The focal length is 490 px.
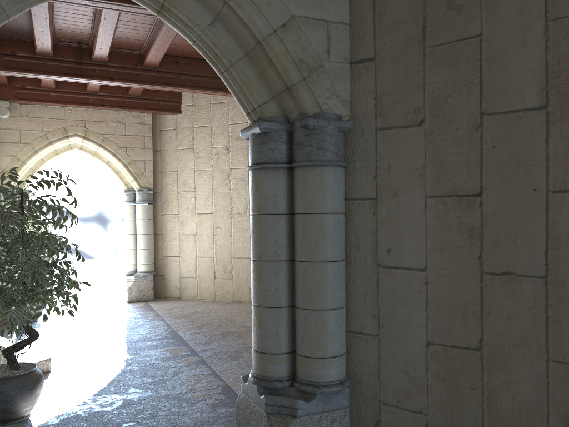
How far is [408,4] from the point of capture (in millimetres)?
2291

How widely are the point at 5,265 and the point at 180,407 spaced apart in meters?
1.51

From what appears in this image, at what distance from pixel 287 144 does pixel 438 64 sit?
0.78m

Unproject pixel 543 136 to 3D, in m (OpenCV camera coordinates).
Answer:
(1.03, -0.40, 1.97)

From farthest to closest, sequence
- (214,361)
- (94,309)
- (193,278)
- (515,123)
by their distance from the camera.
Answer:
(193,278) → (94,309) → (214,361) → (515,123)

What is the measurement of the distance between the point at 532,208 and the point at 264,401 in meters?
1.48

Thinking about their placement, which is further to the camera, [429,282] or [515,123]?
[429,282]

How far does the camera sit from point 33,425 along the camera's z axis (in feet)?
10.1

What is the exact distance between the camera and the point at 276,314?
8.03ft

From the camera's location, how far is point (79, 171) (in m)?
9.00

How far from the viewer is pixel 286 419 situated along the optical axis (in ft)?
7.64

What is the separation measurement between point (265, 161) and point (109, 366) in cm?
280

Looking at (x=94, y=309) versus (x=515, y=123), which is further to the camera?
(x=94, y=309)

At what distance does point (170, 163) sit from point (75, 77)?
90.5 inches

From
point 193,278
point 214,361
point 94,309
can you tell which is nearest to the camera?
point 214,361

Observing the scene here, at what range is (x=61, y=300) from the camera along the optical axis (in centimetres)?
337

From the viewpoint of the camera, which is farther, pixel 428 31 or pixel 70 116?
pixel 70 116

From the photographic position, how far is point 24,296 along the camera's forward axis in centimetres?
302

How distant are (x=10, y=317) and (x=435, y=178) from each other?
2.50 m

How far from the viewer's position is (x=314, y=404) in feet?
7.72

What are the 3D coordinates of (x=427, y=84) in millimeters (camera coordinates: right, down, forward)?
(653, -694, 2247)

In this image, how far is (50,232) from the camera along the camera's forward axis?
627 centimetres

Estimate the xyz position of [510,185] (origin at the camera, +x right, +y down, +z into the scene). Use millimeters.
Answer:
(941, -212, 2050)
